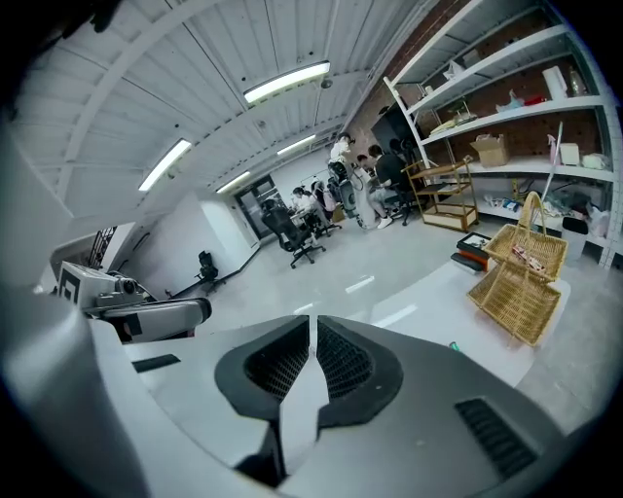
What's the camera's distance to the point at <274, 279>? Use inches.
94.5 in
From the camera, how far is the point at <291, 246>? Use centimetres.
228.8 cm
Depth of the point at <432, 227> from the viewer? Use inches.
60.4 in
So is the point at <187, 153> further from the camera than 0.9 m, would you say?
yes
